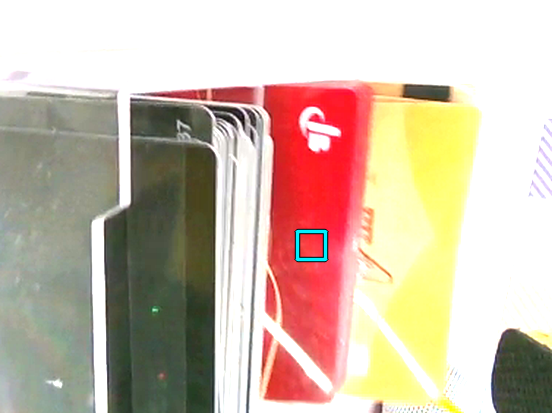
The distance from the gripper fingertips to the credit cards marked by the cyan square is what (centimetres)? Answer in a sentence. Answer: Right now, the credit cards marked by the cyan square is 6.3 centimetres from the gripper tips.
